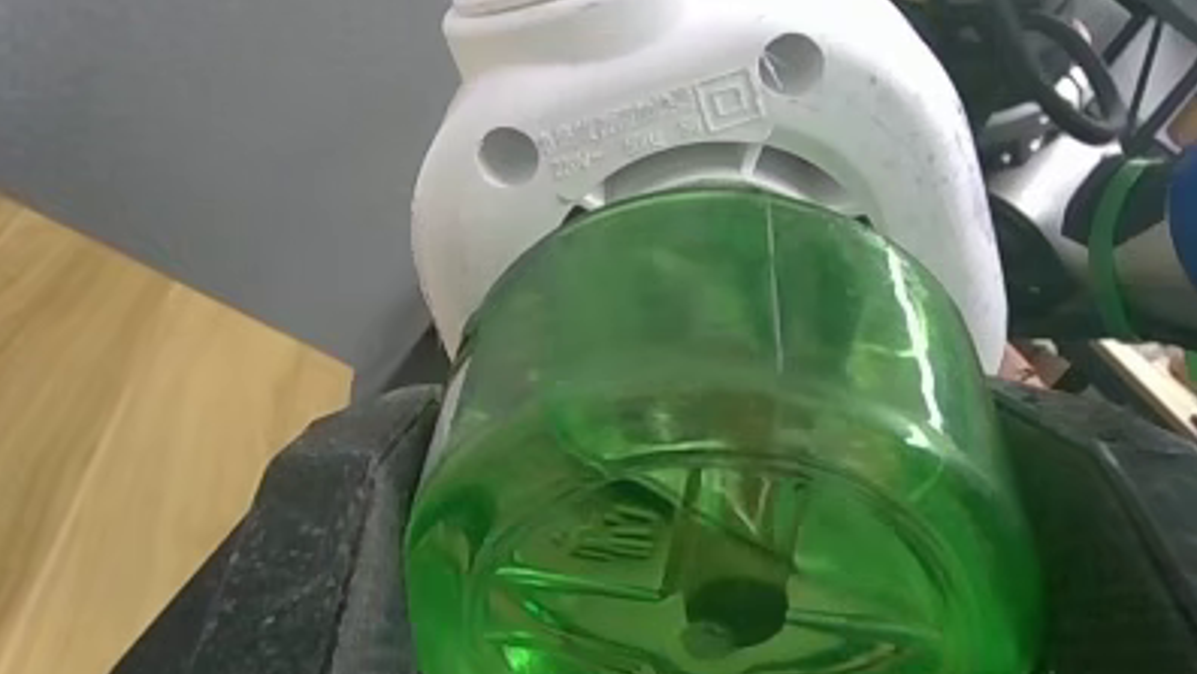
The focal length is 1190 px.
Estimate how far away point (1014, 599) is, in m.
0.08
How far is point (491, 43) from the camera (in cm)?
11.2
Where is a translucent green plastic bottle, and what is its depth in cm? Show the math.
Location: (720, 560)
Edge pixels: (415, 507), (1017, 507)
Size in the image = 1017 - 415 = 602 px
Physical size ≈ 4.1 cm
Distance from the camera = focal length × physical size / size in the image = 1190 × 4.1 / 602 = 8.1 cm
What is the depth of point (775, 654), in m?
0.09
